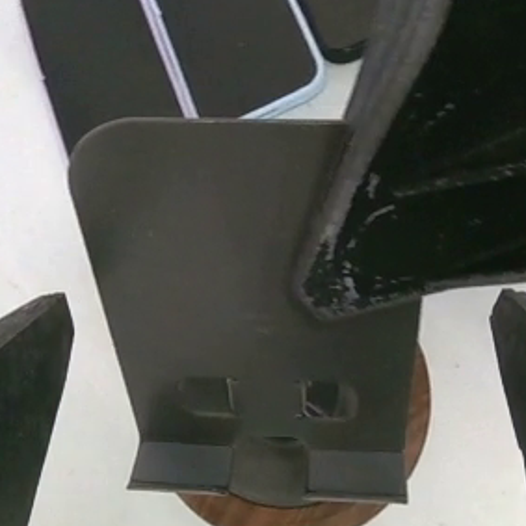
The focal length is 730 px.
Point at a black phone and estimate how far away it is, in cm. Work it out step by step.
Pixel: (103, 64)
Edge pixels: (40, 65), (151, 28)
Apparent size = √((151 − 40)² + (65 − 28)²) = 117 px
Actual size ≈ 7.0 cm
Depth = focal length × actual size ÷ apparent size = 730 × 7.0 ÷ 117 = 43.7 cm
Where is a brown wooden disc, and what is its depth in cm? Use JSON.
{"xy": [316, 523], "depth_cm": 21.6}
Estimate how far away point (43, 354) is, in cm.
13.3
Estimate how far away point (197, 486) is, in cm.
18.3
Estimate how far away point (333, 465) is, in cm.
17.8
